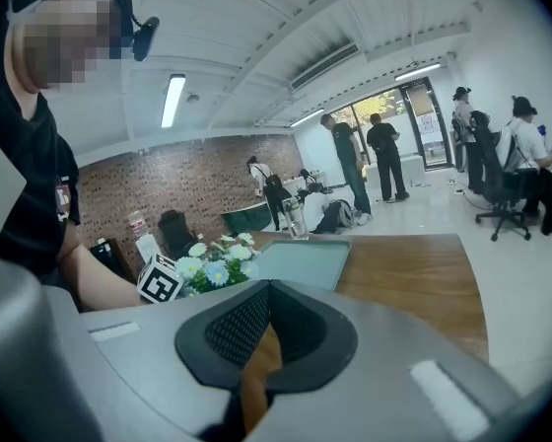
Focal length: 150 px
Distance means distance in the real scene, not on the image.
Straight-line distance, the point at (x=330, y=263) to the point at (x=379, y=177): 3.94 m.
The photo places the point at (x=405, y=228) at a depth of 1.58 m.
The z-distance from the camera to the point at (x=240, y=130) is 3.68 m.
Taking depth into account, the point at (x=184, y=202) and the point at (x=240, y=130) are 2.53 m apart.
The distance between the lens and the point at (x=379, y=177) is 3.25 m.
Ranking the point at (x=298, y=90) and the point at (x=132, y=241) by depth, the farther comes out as the point at (x=298, y=90).
